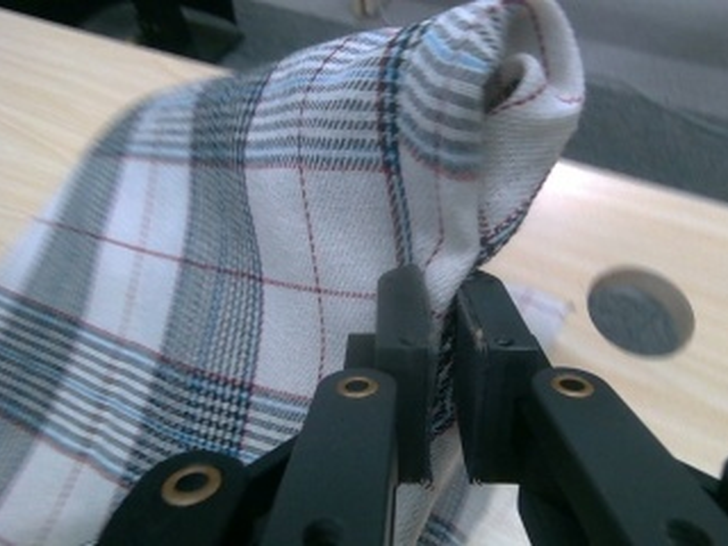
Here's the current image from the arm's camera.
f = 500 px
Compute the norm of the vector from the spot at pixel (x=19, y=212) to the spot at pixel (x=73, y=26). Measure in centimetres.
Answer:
132.3 cm or so.
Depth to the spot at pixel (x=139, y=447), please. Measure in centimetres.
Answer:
Close to 12.3 cm.
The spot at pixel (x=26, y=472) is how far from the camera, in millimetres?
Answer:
It's about 137 mm away.
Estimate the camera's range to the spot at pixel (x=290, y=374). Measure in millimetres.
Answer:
About 102 mm from the camera.
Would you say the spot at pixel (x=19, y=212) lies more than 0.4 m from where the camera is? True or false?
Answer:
False.
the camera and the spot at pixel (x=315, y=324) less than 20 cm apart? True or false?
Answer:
True.
